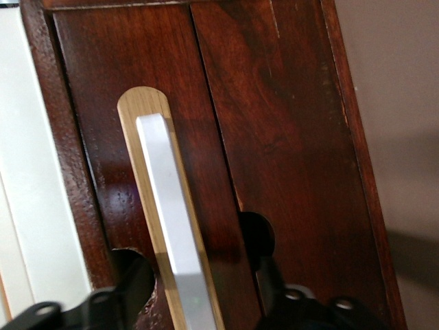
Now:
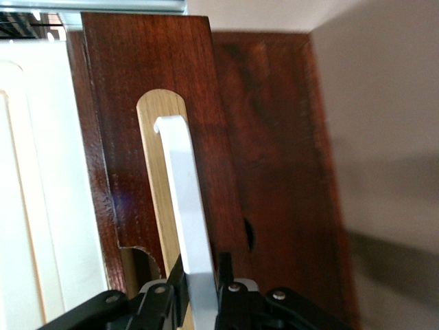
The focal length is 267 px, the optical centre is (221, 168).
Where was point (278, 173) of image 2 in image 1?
[298, 158]
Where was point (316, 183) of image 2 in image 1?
[346, 167]
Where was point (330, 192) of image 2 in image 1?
[364, 178]
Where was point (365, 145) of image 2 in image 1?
[412, 114]
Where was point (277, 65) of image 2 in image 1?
[290, 24]
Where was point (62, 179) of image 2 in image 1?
[32, 182]
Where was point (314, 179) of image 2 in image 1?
[343, 163]
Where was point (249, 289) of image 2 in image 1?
on the gripper
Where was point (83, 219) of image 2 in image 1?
[62, 229]
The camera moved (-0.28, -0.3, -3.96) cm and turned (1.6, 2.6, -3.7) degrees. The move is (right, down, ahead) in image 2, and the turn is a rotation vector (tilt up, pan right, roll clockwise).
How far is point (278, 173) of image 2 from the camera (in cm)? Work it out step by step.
In image 1: (298, 158)
Lens distortion: small
Without the rotation = (298, 158) rotated by (-1.6, -2.6, 3.7) degrees = (285, 170)
Shift in x = 285 - 278 = 7 px, too small to triangulate
Depth by eye ~ 22.2 cm
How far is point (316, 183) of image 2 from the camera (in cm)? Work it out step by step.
In image 1: (346, 167)
Lens distortion: small
Without the rotation = (346, 167) rotated by (-1.6, -2.6, 3.7) degrees = (331, 182)
Shift in x = 331 - 316 = 15 px
Pixels from centre = 331 - 221 = 110 px
Depth = (focal length * move right - pixels from centre * move ahead) / shift = (267 * (-0.28) - 110 * (-3.96)) / 15 = (-74.76 - (-435.6)) / 15 = 360.84 / 15 = 24.1 cm
